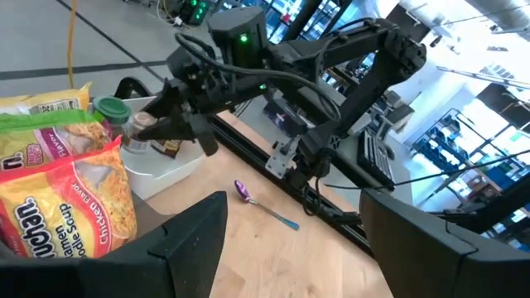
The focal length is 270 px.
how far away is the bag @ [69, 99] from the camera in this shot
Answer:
0.277 meters
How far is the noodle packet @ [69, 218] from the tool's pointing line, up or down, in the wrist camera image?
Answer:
0.081 meters down
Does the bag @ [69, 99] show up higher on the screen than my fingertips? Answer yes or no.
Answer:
yes
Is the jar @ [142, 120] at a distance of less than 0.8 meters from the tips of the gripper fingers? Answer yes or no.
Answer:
yes
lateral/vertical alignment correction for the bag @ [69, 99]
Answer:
0.217 meters left and 0.012 meters up
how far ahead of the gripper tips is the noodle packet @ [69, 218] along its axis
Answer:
0.104 meters
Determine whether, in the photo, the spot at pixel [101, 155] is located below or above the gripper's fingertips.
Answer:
above
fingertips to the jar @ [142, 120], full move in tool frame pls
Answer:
0.194 meters left, 0.035 meters down and 0.288 meters forward
